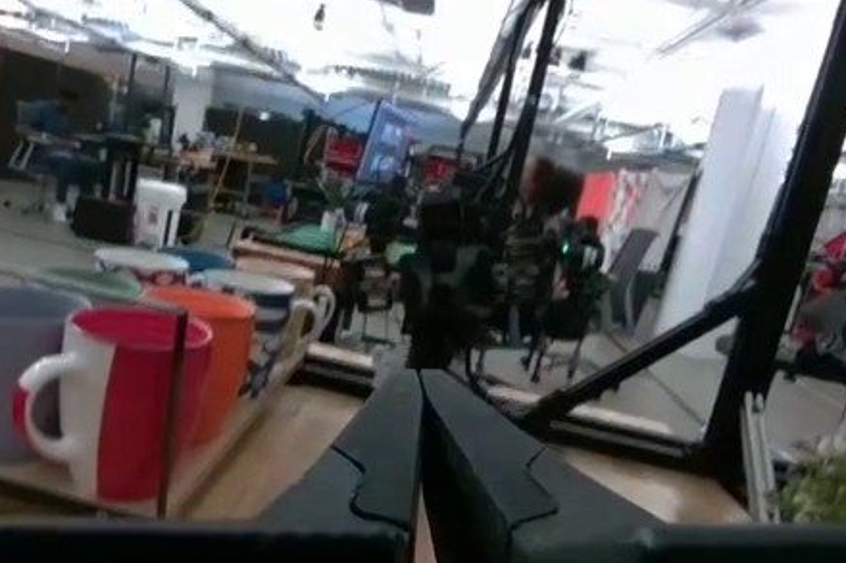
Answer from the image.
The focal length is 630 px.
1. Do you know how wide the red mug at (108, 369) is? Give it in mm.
103
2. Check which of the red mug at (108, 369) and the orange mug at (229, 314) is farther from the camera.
orange mug
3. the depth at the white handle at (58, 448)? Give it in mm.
365
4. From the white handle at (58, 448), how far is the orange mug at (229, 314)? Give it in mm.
153
